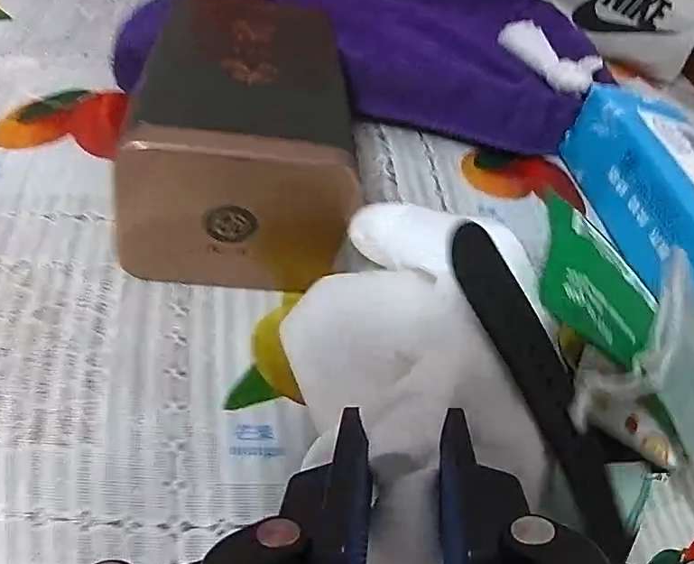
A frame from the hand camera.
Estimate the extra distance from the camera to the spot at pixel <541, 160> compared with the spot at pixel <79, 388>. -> 160 mm
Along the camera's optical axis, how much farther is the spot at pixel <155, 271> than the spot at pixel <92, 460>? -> 44 mm
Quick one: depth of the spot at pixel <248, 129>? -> 169 mm
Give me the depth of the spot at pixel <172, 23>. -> 203 mm
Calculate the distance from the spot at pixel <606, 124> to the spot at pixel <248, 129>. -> 221 mm
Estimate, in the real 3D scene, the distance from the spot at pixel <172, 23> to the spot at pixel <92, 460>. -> 168 mm
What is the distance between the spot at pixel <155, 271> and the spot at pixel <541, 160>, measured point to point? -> 240 mm
